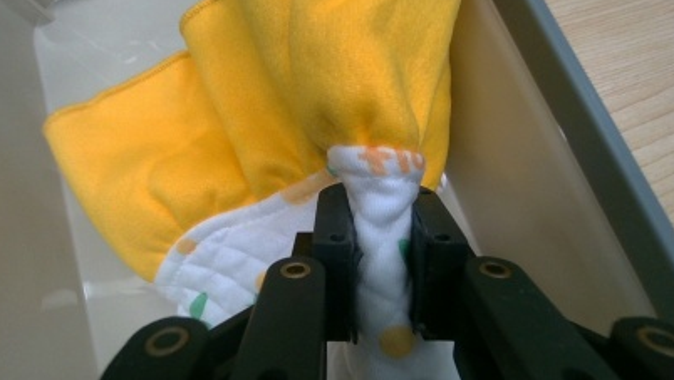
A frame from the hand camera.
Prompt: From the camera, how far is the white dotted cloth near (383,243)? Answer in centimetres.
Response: Close to 8.2 centimetres.

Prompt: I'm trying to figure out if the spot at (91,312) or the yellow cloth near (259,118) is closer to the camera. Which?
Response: Closer: the yellow cloth near (259,118)

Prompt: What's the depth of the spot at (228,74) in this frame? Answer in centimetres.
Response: The camera is 10.5 centimetres from the spot at (228,74).

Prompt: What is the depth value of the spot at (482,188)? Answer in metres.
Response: Somewhere near 0.146 metres.

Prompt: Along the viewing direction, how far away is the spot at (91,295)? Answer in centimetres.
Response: Somewhere near 16.2 centimetres.

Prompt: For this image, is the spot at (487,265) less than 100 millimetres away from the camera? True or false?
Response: True.

